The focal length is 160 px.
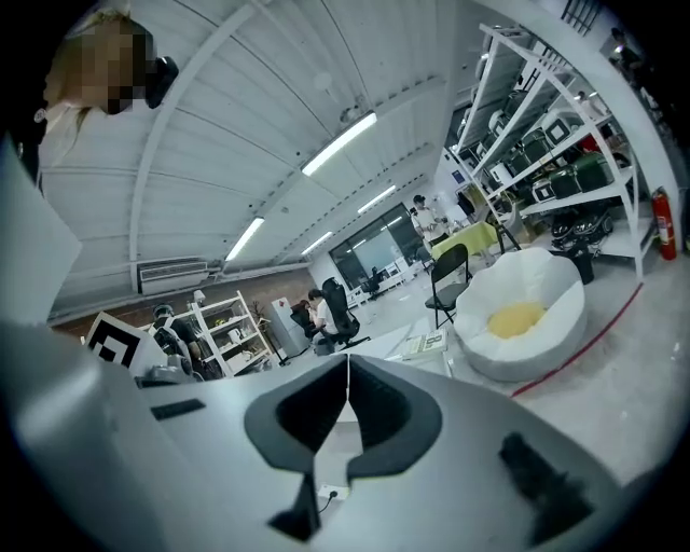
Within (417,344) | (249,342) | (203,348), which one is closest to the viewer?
(417,344)

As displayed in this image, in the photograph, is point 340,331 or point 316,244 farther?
point 316,244

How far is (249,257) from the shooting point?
402.1 cm

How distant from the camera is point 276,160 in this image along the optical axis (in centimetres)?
188.4

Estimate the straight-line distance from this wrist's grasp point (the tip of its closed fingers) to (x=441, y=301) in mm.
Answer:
1472

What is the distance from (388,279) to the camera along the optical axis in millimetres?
5204

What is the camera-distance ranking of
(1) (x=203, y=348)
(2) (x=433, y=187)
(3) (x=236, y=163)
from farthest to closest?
(2) (x=433, y=187)
(1) (x=203, y=348)
(3) (x=236, y=163)

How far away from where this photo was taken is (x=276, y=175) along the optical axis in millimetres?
2155

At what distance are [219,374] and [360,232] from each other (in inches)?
204.26

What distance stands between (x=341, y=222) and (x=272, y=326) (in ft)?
11.84

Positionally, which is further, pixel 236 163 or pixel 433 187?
pixel 433 187

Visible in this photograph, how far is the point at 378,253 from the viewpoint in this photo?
5.11 meters

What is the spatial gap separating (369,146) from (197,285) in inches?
183.63

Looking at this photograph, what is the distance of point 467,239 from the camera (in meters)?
2.12

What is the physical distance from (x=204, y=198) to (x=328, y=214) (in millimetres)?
3049

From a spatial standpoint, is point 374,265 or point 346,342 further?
point 374,265

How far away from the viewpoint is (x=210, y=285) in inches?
129.68

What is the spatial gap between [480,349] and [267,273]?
16.826 feet

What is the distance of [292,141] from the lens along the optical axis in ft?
5.70

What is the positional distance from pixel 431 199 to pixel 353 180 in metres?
3.10

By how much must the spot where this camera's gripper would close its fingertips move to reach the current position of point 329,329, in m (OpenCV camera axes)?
(-0.265, 0.654, 2.060)

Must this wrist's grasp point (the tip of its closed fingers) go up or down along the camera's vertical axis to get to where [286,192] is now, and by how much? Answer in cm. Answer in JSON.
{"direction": "up", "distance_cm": 143.3}

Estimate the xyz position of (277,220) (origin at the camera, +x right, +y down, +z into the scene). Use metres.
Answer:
(-1.574, -1.255, 3.321)

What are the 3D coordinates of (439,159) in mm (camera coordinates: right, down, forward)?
(2510, -3315, 3646)

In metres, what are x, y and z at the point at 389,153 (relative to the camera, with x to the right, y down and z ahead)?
(0.878, -2.702, 3.018)

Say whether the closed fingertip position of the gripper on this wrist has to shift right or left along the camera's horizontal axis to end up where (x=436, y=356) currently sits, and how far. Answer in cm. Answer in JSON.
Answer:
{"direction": "right", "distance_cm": 44.5}

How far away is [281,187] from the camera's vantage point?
2397mm
